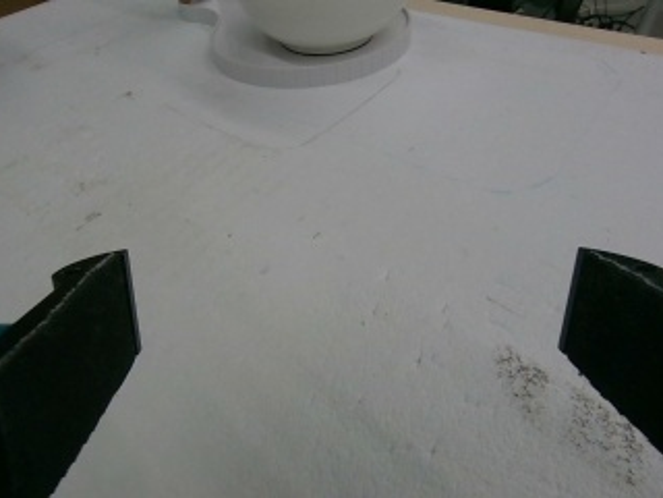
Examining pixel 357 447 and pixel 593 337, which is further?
pixel 357 447

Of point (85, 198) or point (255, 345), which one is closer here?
point (255, 345)

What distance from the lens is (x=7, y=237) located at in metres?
0.23

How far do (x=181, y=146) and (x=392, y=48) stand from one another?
17.7 centimetres

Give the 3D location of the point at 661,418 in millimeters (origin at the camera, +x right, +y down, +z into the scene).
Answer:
(50, 26, 72)

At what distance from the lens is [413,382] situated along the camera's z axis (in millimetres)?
169

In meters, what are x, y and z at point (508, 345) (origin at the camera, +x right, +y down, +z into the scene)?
(0.068, 0.037, 0.178)

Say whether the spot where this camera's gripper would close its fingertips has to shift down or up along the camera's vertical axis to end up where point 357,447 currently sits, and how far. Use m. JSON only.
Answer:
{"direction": "down", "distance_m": 0.061}

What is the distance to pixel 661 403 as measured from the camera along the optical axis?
72 mm

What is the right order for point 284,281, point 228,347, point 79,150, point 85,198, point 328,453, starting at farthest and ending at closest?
1. point 79,150
2. point 85,198
3. point 284,281
4. point 228,347
5. point 328,453

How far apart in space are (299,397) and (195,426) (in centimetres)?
3.9

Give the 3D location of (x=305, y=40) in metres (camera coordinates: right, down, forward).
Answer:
(-0.019, -0.146, 0.314)

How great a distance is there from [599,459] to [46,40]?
0.55 meters

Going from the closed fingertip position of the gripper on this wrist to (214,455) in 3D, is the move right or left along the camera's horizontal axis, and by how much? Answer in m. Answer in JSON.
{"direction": "left", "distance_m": 0.041}

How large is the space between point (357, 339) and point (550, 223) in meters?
0.11

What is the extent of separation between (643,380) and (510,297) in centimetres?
12.1

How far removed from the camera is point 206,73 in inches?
14.01

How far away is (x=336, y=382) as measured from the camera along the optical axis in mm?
169

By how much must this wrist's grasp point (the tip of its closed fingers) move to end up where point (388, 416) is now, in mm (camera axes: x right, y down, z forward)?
(19, 52, 48)

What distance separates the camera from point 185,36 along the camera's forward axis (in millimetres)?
414

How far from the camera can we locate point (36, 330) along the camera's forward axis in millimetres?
62

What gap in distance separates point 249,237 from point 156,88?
0.20m

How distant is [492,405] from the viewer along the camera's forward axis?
0.16 m

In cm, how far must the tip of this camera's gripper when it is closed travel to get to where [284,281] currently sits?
9.5

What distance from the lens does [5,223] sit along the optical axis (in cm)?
24.2

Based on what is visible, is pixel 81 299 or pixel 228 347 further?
pixel 228 347

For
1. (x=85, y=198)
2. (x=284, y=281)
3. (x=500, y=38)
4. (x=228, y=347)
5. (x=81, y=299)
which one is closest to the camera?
(x=81, y=299)
